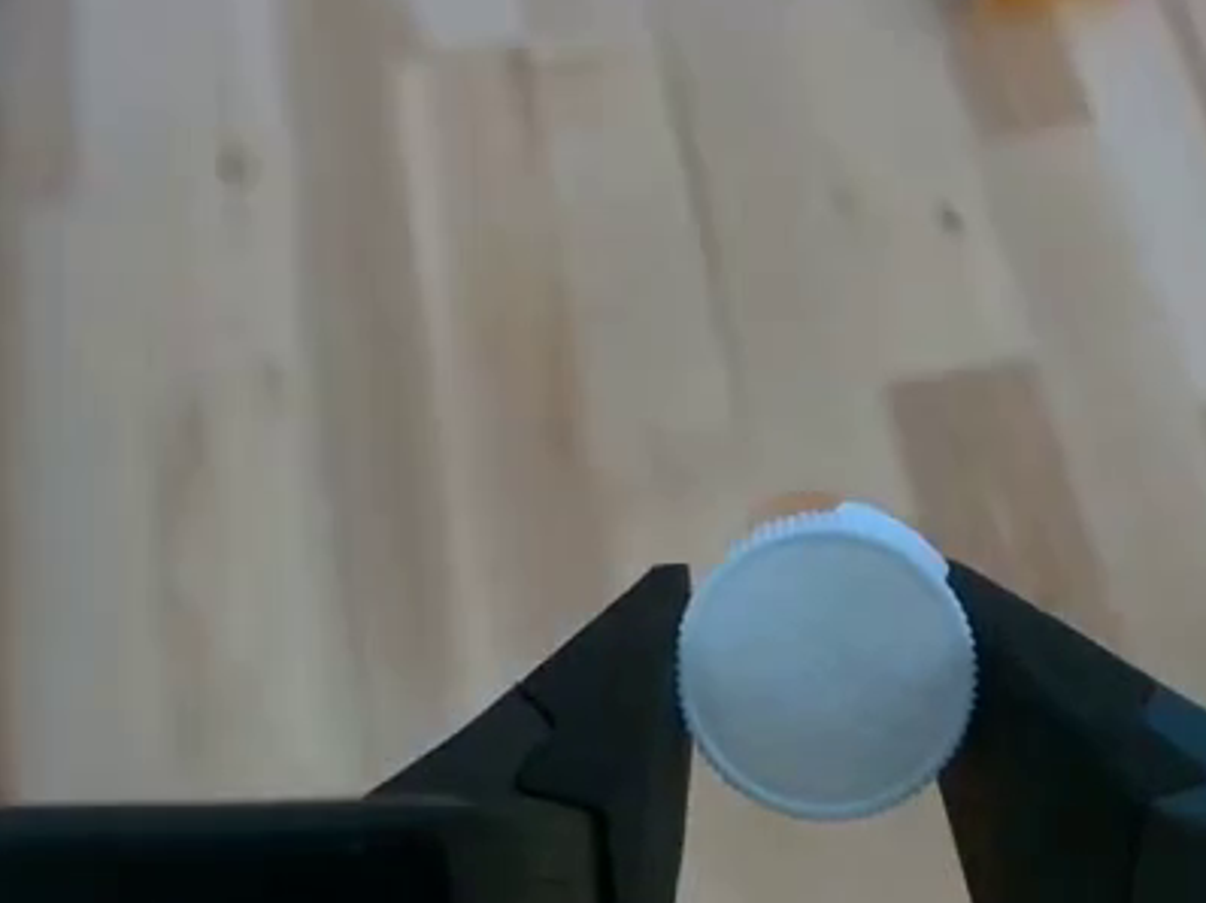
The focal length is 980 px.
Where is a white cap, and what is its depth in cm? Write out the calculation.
Position in the image: (825, 628)
Endpoints: (789, 520), (863, 817)
Span in the image = √((863 − 789)² + (817 − 520)²) = 306 px
Physical span ≈ 2.6 cm
Depth = focal length × physical span / span in the image = 980 × 2.6 / 306 = 8.3 cm
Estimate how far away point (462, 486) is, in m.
0.287
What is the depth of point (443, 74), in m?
0.329
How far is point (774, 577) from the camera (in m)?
0.086
